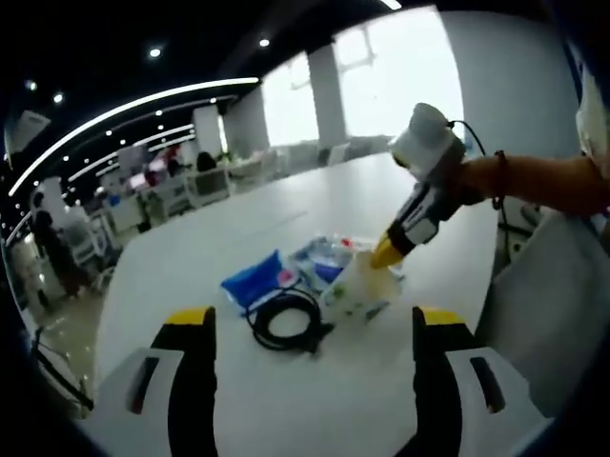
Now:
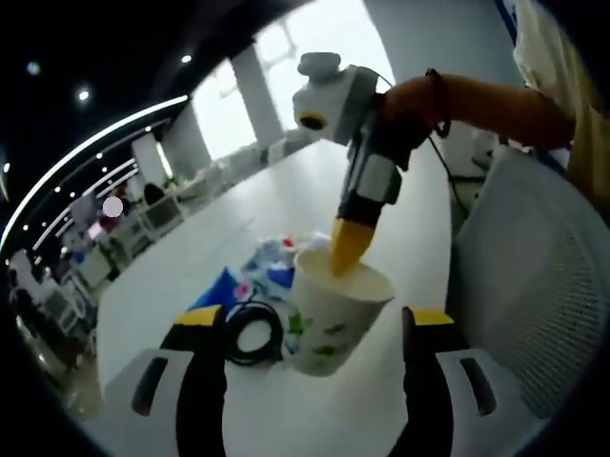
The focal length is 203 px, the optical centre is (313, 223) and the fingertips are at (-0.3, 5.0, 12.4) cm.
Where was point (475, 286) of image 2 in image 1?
[503, 324]
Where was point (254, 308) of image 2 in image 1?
[293, 297]
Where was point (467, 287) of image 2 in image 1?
[499, 322]
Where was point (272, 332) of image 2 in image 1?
[310, 322]
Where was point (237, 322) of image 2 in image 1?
[272, 307]
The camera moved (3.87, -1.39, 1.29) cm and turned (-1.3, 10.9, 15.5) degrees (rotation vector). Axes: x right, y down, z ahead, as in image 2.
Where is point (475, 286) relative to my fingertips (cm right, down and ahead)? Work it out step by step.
Match in image 1: (503, 324)
Lens distortion: too large to triangulate
Depth ≈ 17.7 cm
Right of the camera ≈ 19.5 cm
Down from the camera ≈ 7.6 cm
Offset = (right, down, depth) - fingertips = (19.5, 7.6, 17.7) - (-0.3, 5.0, 12.4) = (19.8, 2.6, 5.3) cm
Would the fingertips close on that exact spot? no
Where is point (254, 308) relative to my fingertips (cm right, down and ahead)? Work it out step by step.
Match in image 1: (293, 297)
Lens distortion: too large to triangulate
Depth ≈ 29.3 cm
Right of the camera ≈ -9.4 cm
Down from the camera ≈ 13.6 cm
Offset = (right, down, depth) - fingertips = (-9.4, 13.6, 29.3) - (-0.3, 5.0, 12.4) = (-9.1, 8.6, 16.9) cm
Would the fingertips close on that exact spot? no
